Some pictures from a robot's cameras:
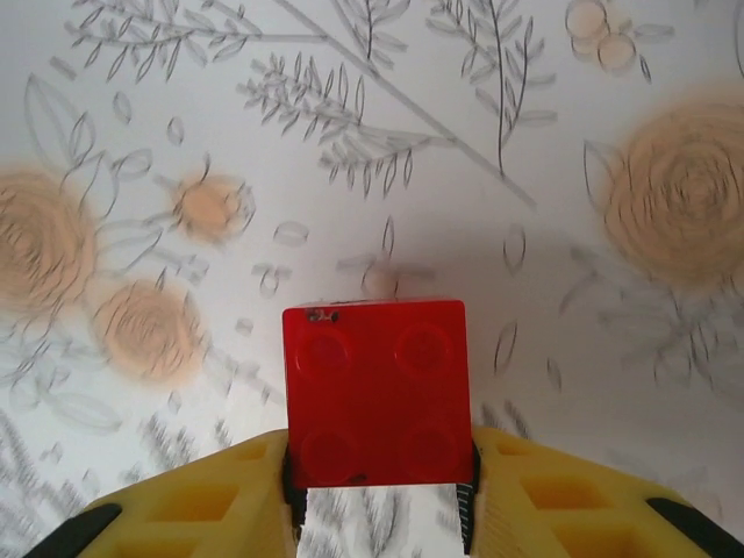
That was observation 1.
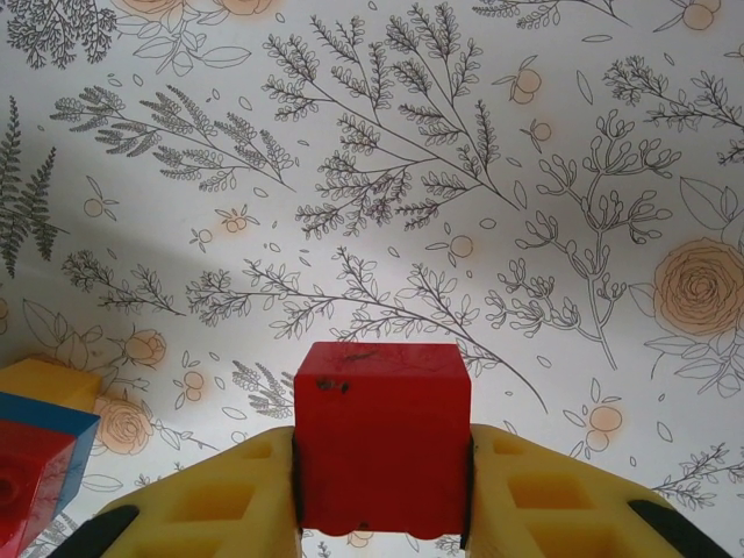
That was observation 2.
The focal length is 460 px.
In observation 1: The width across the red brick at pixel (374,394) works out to 3.2 cm.
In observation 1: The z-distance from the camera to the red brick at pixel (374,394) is 7.7 cm.
